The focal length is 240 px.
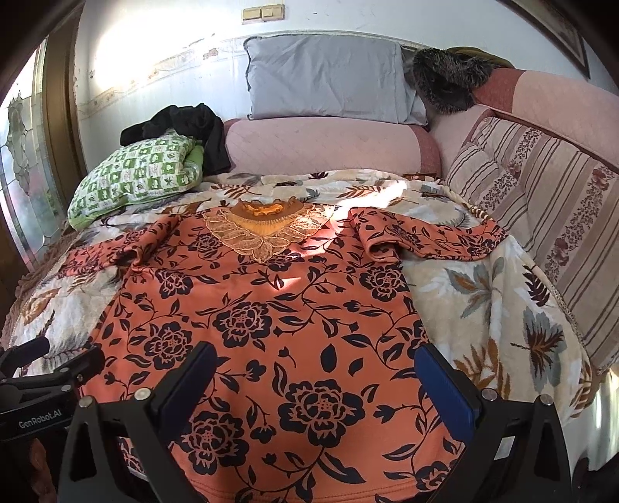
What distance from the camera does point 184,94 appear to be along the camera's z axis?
26.84 inches

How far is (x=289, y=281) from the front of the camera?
13.04 inches

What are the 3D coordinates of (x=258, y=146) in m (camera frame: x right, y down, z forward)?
(-0.169, -0.380, 0.636)

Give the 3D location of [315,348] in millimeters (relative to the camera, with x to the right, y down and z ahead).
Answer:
(2, 84, 253)

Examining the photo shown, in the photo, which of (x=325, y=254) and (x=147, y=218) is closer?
(x=325, y=254)

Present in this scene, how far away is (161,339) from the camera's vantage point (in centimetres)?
24.9

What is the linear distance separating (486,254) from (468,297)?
0.134 m

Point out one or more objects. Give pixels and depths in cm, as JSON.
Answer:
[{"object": "grey pillow", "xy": [328, 77], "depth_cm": 60.6}]

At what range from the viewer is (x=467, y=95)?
1.816 ft

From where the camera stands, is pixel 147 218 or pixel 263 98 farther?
pixel 263 98

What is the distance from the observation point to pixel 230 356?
23.9 cm

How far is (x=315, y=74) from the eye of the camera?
598mm

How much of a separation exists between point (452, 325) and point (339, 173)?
0.536 meters

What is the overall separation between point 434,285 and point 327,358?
0.675ft

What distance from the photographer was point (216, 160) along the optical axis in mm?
629

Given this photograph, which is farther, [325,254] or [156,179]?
[156,179]

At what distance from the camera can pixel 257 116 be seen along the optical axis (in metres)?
0.679

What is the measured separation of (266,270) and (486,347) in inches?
12.71
